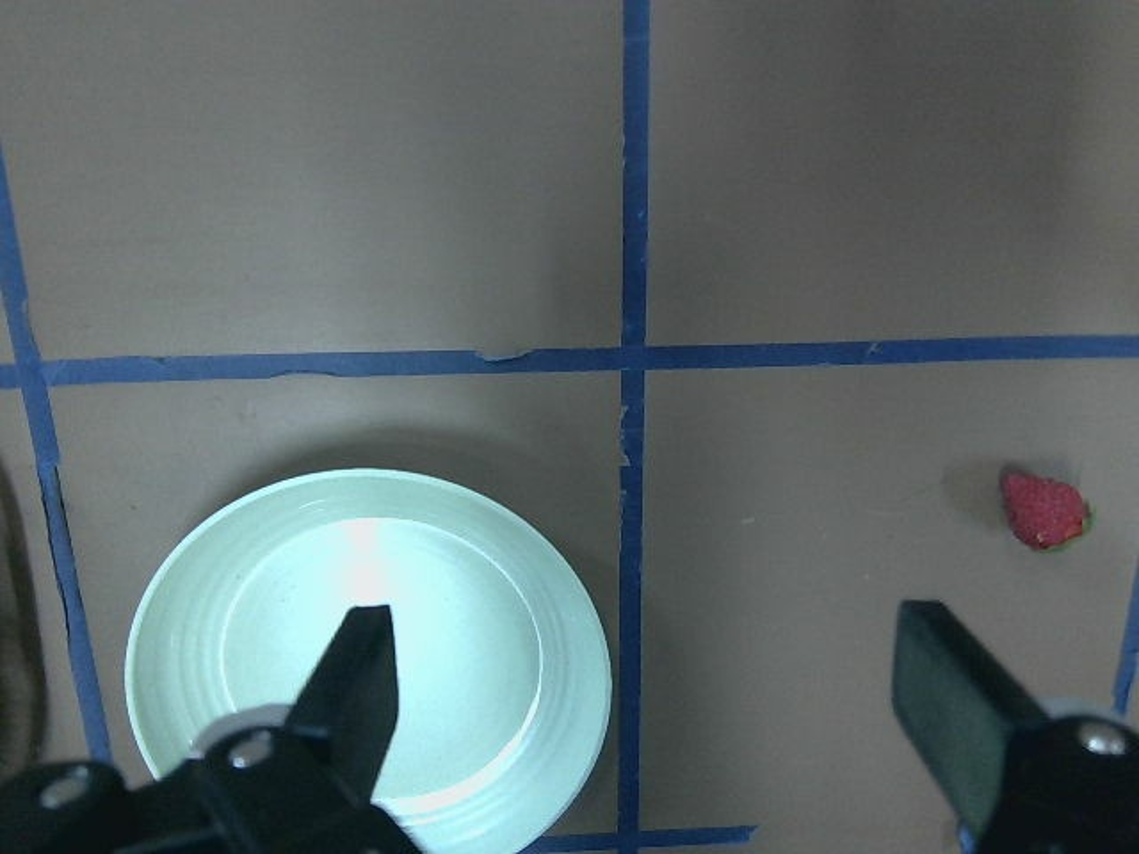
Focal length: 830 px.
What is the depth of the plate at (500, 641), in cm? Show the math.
Physical size ≈ 19.2 cm
Edge pixels: (150, 586), (608, 714)
Size in the image = sqrt((608 - 150)^2 + (714 - 586)^2) = 476 px
Depth = focal length * physical size / size in the image = 830 * 19.2 / 476 = 33.5 cm
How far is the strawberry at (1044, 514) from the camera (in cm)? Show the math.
Physical size ≈ 3.0 cm
Edge pixels: (1044, 477), (1044, 548)
Size in the image = 548 - 477 = 71 px
Depth = focal length * physical size / size in the image = 830 * 3.0 / 71 = 35.1 cm
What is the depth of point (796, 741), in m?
0.39
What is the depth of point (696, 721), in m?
0.39
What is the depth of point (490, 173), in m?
0.32
